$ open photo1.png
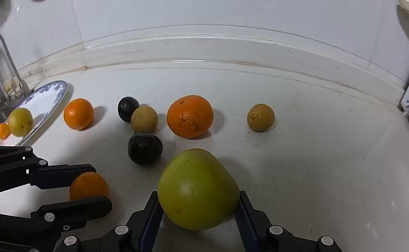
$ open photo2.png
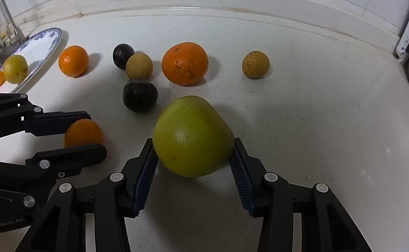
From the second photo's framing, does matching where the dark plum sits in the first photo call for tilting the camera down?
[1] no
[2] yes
1
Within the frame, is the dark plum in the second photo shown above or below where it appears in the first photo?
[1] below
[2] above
2
